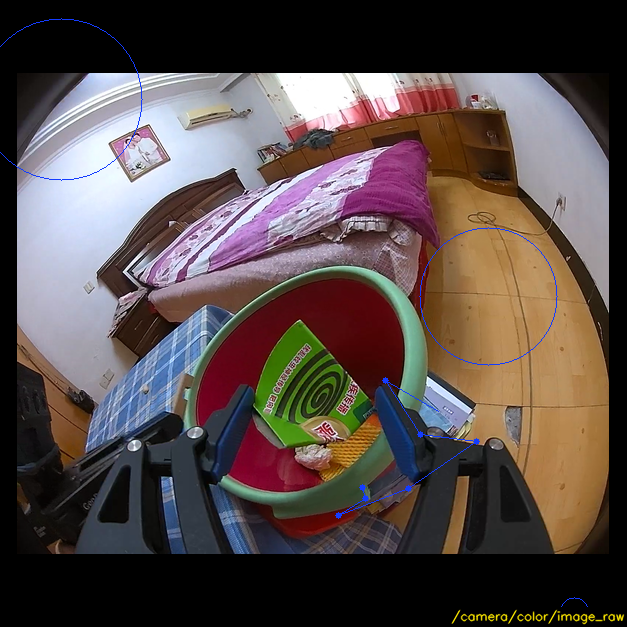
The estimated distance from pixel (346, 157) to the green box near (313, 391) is 2.064 meters.
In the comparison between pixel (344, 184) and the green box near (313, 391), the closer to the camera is the green box near (313, 391).
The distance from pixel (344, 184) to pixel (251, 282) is 0.570 meters.
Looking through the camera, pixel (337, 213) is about 0.523 meters away.
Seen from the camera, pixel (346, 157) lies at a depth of 1.509 meters.
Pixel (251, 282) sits 0.745 meters from the camera.
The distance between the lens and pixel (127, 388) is 0.388 meters.
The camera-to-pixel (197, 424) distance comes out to 0.198 meters.
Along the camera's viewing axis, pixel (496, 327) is 0.653 meters out.
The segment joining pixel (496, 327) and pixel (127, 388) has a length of 1.167 meters.
